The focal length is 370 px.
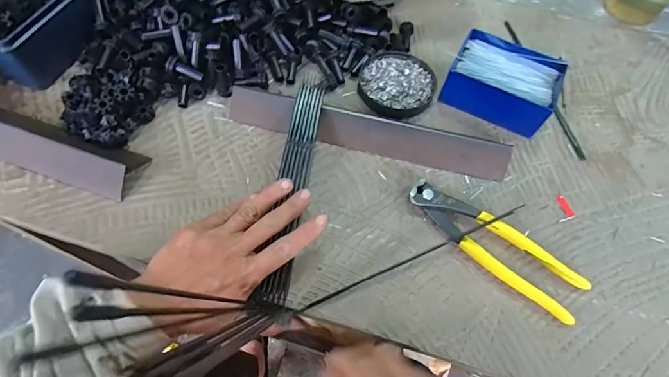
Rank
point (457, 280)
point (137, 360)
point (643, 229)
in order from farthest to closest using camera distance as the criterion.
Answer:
point (643, 229)
point (457, 280)
point (137, 360)

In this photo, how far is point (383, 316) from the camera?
301 millimetres

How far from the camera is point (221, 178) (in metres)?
0.354

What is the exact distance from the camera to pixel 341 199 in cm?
34.9

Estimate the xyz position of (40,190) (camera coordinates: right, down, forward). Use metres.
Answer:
(-0.270, 0.001, 0.340)

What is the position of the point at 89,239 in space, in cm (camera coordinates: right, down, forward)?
(-21.4, 4.5, 32.4)

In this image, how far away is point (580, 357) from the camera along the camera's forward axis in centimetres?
29.5

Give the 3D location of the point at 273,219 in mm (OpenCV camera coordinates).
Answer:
(-50, 25, 302)

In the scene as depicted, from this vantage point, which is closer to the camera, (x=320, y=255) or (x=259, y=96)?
(x=320, y=255)

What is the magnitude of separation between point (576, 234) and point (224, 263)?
0.317m

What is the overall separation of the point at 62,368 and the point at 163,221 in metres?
0.128

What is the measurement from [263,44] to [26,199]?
0.895ft

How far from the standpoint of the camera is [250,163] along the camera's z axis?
1.191 feet

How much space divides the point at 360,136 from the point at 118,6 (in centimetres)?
31.1

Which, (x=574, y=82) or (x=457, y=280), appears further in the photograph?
(x=574, y=82)

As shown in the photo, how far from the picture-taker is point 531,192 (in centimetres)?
36.6

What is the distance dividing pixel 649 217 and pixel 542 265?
135 millimetres

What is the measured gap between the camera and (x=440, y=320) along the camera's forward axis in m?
0.301

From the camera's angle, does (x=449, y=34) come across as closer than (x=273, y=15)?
No

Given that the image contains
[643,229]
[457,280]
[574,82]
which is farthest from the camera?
[574,82]

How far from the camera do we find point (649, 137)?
412 mm

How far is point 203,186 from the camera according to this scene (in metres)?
0.350

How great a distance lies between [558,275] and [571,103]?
8.57 inches
